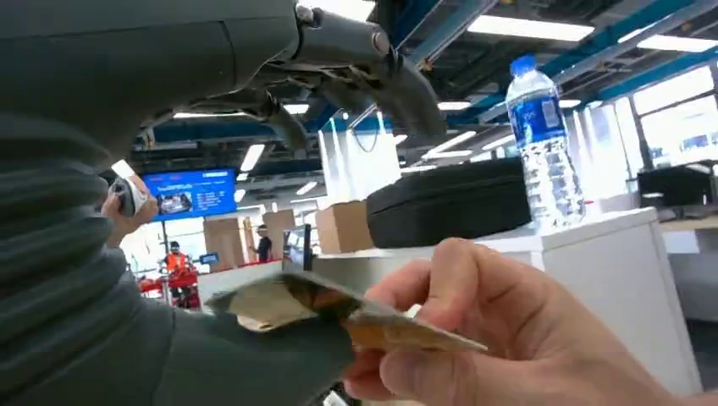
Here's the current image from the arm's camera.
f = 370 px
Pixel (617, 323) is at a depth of 396 millimetres.
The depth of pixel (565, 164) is 445 millimetres.
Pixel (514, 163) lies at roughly 512 millimetres from the camera.
